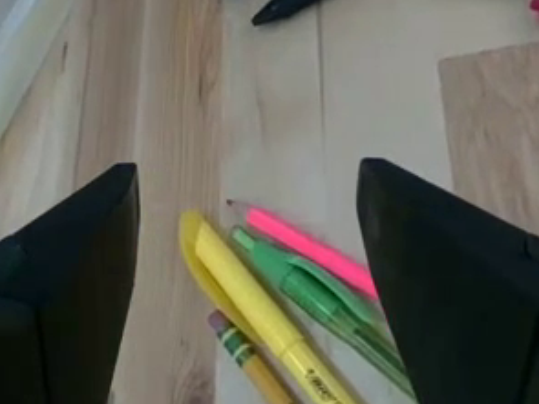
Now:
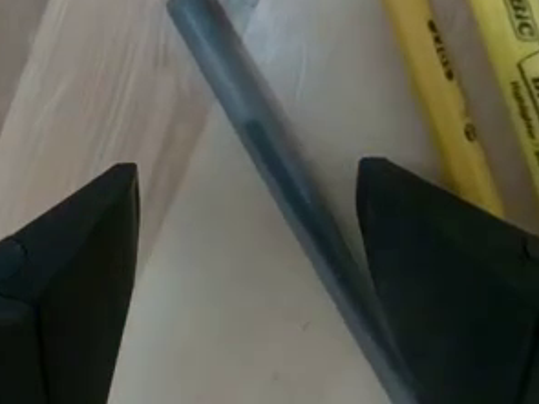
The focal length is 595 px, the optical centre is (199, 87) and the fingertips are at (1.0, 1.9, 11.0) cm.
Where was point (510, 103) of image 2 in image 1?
out of view
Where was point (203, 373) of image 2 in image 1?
out of view
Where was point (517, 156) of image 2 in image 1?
out of view
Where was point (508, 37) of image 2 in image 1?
[323, 402]
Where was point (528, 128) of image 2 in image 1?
out of view
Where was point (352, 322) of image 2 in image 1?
out of view
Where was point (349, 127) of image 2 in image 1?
out of view
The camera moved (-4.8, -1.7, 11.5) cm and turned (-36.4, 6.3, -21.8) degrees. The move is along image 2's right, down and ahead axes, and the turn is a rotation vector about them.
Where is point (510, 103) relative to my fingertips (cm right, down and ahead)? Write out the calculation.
In image 1: out of view, so can't triangulate
Depth ≈ 9.6 cm
Right of the camera = (x - centre x) * depth / focal length = (510 - 199) * 9.6 / 595 = 5.0 cm
Down from the camera = (y - centre y) * depth / focal length = (103 - 87) * 9.6 / 595 = 0.3 cm
Offset = (right, down, depth) - fingertips = (5.0, 0.3, 9.6) - (1.0, 1.9, 11.0) = (4.0, -1.6, -1.4) cm
Between the fingers? no
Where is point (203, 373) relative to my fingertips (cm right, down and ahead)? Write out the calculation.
In image 1: out of view, so can't triangulate
Depth ≈ 12.4 cm
Right of the camera = (x - centre x) * depth / focal length = (203 - 199) * 12.4 / 595 = 0.1 cm
Down from the camera = (y - centre y) * depth / focal length = (373 - 87) * 12.4 / 595 = 6.0 cm
Offset = (right, down, depth) - fingertips = (0.1, 6.0, 12.4) - (1.0, 1.9, 11.0) = (-0.9, 4.1, 1.4) cm
Between the fingers? no
